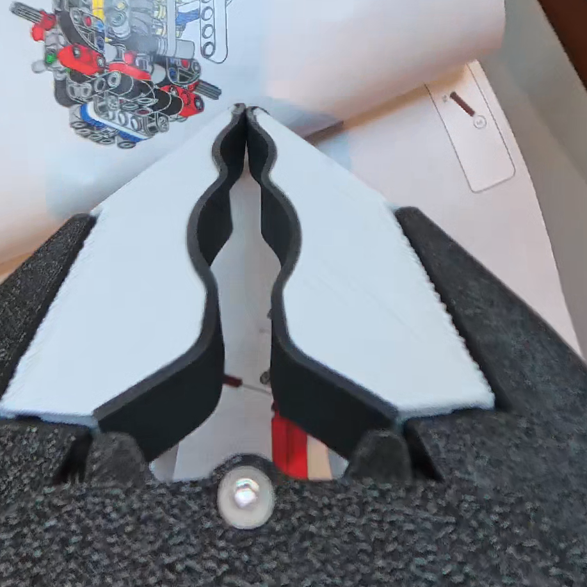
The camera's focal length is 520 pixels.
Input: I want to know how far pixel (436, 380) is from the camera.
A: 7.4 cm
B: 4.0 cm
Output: A
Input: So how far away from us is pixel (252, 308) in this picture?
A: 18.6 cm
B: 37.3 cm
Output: A
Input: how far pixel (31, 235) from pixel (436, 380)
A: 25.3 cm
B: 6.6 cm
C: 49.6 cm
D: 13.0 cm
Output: D
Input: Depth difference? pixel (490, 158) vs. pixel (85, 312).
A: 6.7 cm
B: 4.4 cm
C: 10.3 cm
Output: C
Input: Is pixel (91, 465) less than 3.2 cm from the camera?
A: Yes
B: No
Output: B
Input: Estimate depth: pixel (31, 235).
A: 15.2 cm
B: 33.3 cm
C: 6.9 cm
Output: A
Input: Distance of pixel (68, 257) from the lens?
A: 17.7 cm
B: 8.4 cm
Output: B
